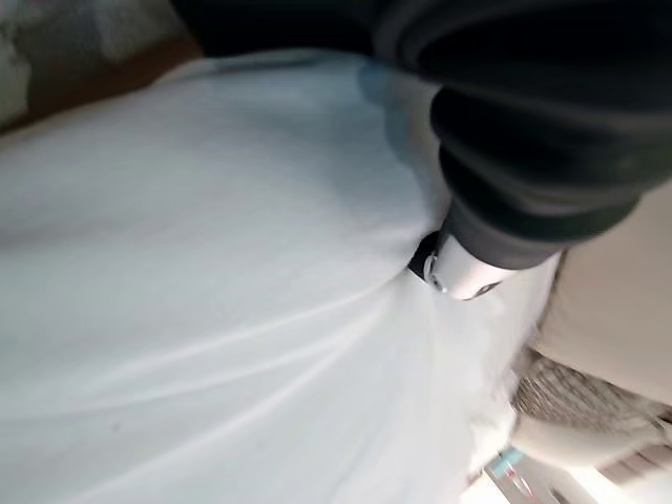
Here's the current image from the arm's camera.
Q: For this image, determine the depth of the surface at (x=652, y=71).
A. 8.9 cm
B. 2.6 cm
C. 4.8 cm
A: A. 8.9 cm
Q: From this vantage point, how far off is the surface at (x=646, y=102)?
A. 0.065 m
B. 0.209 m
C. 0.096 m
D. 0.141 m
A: C. 0.096 m
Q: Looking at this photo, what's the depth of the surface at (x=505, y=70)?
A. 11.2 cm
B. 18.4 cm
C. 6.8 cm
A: A. 11.2 cm
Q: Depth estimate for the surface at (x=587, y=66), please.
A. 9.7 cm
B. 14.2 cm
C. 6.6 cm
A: A. 9.7 cm
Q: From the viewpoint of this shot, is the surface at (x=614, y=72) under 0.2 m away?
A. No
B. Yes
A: B. Yes
